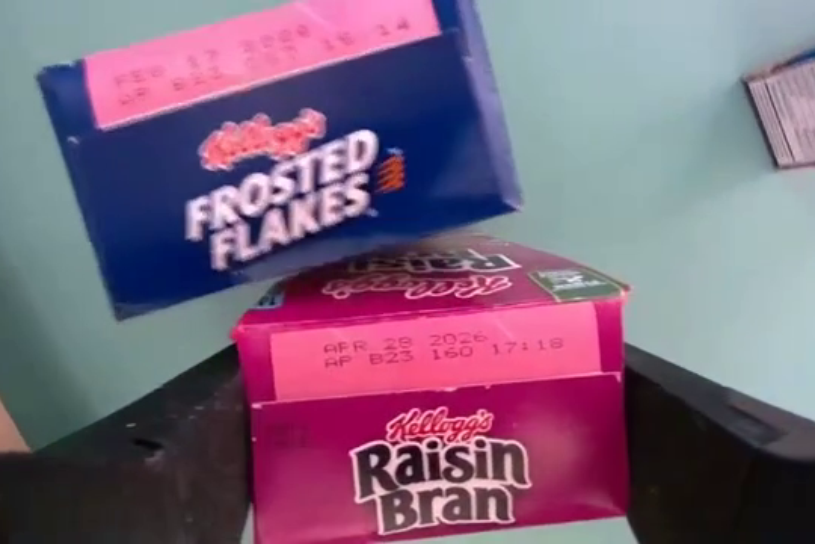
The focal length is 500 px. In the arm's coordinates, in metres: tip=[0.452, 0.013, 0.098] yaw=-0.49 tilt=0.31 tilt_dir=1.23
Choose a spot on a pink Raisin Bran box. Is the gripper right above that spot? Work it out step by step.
Pink Raisin Bran box: at (439, 401)
Spot straight below the gripper: (442, 357)
Gap right in the picture ≈ -0.002 m
Gap up in the picture ≈ -0.001 m
Picture right, in the arm's axes = (cos(yaw), sin(yaw)) = (cos(-0.49), sin(-0.49)) = (0.882, -0.471)
Picture up, in the arm's axes = (-sin(yaw), cos(yaw)) = (0.471, 0.882)
Move = gap right × picture right + gap up × picture up = -0.002 × (0.882, -0.471) + (-0.001) × (0.471, 0.882) = (-0.002, 0.000) m
Target = tip + move = (0.452, 0.013) + (-0.002, 0.000) = (0.450, 0.013) m
Length of the move = √((-0.002)² + 0.000²) = 0.002 m
Lined up (within 0.02 m)? 0.002 < 0.02, so yes
